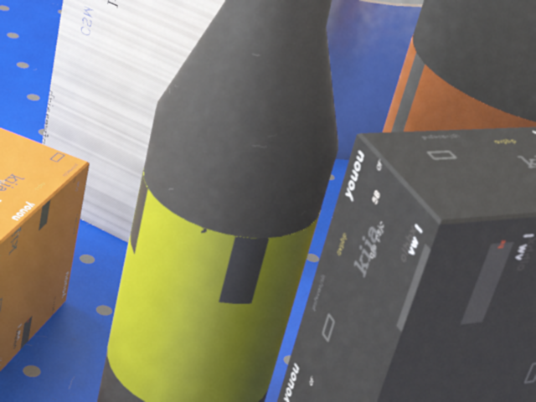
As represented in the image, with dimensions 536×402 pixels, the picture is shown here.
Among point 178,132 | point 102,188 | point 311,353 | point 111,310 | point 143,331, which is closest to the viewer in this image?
point 311,353

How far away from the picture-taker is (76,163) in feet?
1.60

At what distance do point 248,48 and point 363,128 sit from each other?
0.32 m

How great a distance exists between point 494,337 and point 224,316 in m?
0.10

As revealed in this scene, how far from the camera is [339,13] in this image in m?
0.64

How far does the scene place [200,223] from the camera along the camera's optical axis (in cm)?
38.4

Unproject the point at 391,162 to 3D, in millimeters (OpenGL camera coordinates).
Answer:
(31, 10, -316)

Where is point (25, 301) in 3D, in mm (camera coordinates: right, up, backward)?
(-93, -39, -478)

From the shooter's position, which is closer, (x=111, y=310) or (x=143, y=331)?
(x=143, y=331)

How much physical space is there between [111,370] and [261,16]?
144mm

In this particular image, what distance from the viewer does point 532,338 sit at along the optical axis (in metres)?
0.34

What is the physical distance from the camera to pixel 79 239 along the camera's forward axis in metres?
0.57

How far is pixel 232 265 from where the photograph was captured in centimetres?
39.1

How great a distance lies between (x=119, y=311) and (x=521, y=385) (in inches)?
5.70

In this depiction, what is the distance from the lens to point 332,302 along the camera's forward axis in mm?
343

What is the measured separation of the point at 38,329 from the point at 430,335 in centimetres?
23.0

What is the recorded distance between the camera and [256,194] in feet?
1.24

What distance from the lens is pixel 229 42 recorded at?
0.37 meters

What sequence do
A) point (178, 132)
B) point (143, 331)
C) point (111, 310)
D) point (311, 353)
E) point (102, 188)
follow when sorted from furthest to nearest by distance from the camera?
point (102, 188), point (111, 310), point (143, 331), point (178, 132), point (311, 353)

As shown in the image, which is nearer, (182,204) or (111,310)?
(182,204)

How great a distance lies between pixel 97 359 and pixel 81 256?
70mm

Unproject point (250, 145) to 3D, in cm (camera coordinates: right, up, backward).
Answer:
(-0.5, 1.7, -37.1)

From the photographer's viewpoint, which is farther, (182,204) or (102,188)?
(102,188)
